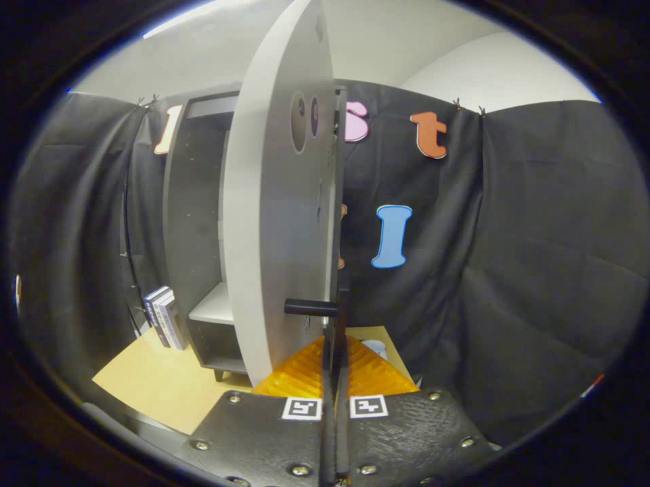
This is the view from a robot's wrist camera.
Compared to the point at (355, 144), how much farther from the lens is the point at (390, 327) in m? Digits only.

0.230

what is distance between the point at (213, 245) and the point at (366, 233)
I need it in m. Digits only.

0.565

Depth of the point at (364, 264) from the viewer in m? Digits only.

0.900

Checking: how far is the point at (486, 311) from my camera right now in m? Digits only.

0.697

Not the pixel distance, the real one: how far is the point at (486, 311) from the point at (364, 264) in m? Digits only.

0.583

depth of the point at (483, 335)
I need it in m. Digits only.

0.687

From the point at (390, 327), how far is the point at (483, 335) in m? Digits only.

0.465

